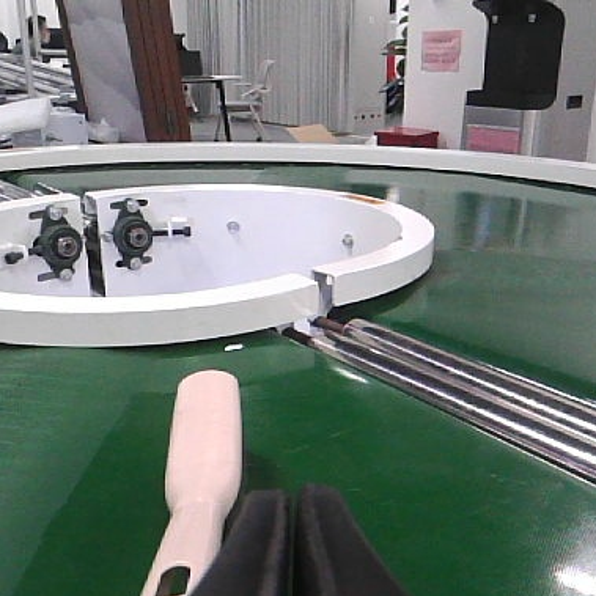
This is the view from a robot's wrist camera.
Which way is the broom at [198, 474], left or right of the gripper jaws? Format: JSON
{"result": "left"}
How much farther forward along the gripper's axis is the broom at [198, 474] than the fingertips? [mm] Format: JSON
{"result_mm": 222}
